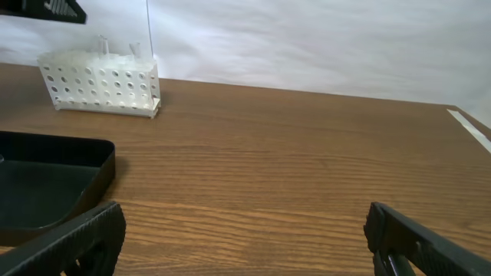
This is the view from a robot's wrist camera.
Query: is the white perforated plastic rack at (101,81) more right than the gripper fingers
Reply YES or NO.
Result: NO
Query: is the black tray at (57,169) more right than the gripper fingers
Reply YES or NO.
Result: NO
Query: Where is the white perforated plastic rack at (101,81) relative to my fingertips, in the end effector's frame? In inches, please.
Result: 9.8in left, 1.6in down, 13.5in forward
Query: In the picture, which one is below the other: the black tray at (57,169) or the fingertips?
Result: the fingertips
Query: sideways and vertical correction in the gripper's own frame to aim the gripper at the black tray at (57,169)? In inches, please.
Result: 10.0in left, 4.6in down
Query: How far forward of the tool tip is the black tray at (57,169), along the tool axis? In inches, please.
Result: 7.7in
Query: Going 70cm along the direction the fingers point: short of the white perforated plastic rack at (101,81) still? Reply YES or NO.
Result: NO
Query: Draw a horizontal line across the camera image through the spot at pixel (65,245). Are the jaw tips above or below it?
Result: above
